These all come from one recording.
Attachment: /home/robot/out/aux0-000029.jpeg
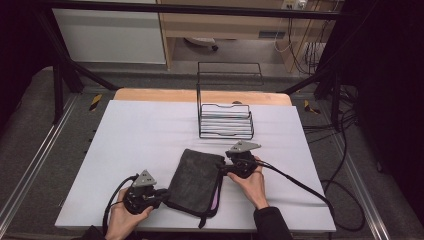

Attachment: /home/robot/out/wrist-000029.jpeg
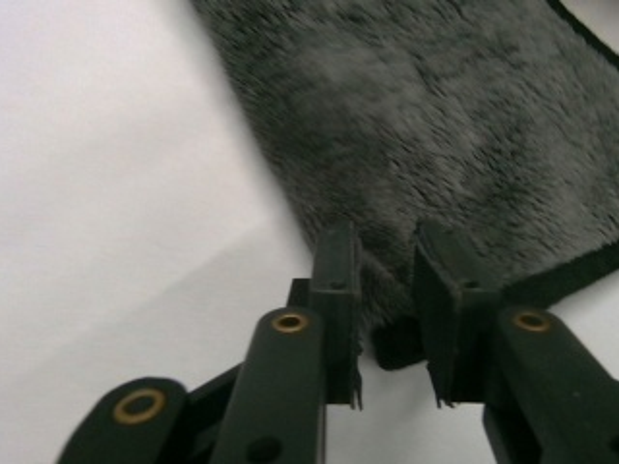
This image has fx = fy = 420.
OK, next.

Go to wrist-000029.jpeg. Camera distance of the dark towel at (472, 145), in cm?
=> 14.4 cm.
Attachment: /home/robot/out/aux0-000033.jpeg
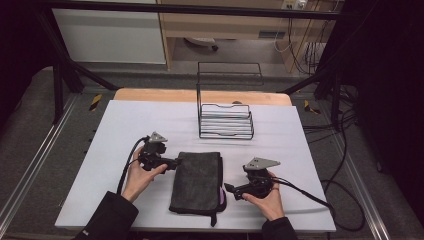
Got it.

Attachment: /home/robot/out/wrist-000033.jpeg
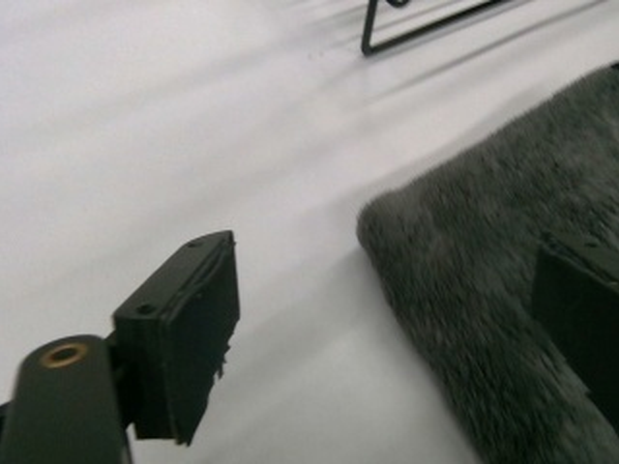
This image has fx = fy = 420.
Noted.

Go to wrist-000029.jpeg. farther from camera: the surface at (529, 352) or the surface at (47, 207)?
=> The surface at (47, 207).
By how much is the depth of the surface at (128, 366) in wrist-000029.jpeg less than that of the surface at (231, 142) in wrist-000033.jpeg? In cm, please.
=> 6.7 cm.
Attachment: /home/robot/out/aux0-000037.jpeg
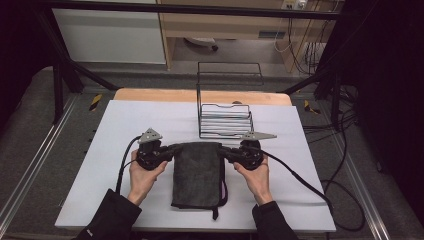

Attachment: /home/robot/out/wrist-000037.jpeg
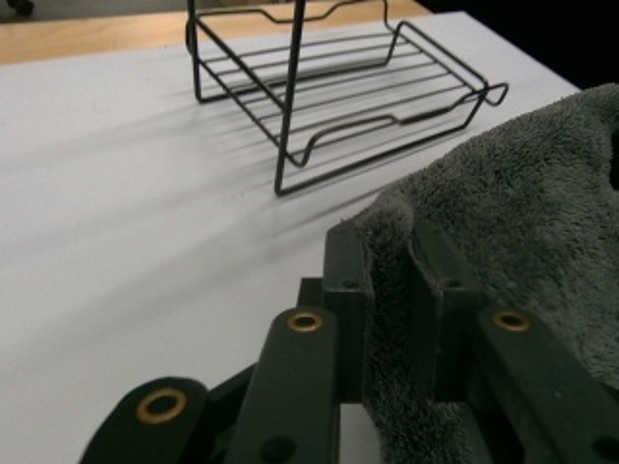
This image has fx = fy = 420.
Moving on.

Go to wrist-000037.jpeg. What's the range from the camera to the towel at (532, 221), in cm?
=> 13.8 cm.
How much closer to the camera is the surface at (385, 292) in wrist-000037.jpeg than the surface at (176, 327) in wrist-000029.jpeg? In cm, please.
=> 2.3 cm.
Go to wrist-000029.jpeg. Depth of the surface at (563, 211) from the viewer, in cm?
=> 13.5 cm.
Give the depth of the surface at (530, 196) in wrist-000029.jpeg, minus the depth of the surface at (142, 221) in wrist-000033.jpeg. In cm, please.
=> -2.5 cm.
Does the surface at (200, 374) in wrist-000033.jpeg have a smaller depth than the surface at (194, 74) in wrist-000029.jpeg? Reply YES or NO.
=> YES.
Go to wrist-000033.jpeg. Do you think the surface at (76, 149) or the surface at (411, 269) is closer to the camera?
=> The surface at (411, 269).
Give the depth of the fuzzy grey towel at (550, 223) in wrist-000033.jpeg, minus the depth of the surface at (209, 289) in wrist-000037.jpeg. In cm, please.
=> -7.1 cm.
